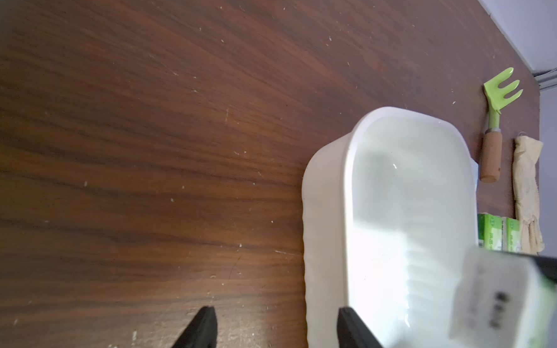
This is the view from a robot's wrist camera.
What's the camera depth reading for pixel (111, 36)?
The depth of pixel (111, 36) is 12.8 cm.
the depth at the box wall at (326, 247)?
The box wall at (326, 247) is at a depth of 13.8 cm.
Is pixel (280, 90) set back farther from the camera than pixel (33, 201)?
Yep
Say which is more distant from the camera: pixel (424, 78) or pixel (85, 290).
In terms of distance to the camera, between pixel (424, 78) and pixel (85, 290) the larger belongs to pixel (424, 78).
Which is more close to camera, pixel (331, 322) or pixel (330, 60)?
Looking at pixel (331, 322) and pixel (330, 60), what sits nearer the lens is pixel (331, 322).
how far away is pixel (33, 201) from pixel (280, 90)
The real-world distance between pixel (280, 90) and pixel (33, 201) is approximately 16.3 cm.
